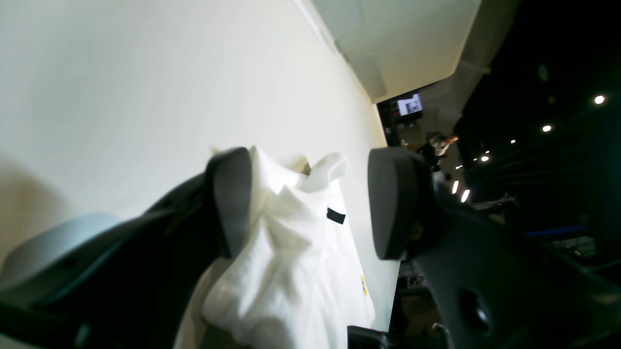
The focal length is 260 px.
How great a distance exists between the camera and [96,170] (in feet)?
0.413

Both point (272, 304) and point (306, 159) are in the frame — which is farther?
point (306, 159)

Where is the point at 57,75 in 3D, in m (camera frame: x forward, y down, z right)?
(0.120, -0.048, -0.121)

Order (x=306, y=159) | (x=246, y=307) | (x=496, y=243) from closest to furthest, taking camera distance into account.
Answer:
(x=496, y=243)
(x=246, y=307)
(x=306, y=159)

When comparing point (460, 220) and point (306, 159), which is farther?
point (306, 159)

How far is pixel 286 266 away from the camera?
0.165 meters

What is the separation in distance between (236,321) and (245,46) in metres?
0.261

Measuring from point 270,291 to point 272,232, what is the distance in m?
0.038

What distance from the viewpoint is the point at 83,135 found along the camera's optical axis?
4.89 inches

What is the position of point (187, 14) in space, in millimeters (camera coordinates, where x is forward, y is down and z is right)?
(212, -132, -104)

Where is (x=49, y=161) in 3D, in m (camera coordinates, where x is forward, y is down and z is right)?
(0.110, -0.007, -0.113)

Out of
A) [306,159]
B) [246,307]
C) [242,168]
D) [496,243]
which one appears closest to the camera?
[496,243]

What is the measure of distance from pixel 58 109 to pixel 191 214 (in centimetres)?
10.1

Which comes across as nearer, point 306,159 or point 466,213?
point 466,213

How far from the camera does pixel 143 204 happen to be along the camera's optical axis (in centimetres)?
14.2

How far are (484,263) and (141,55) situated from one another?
0.675 feet

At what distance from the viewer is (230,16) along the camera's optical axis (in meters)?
0.270

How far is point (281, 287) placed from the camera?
0.157 m

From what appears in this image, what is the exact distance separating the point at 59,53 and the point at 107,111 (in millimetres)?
31

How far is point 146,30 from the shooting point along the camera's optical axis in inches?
6.78

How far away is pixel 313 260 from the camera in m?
0.177

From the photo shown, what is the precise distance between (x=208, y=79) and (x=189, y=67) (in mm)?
18

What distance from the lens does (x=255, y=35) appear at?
311 mm
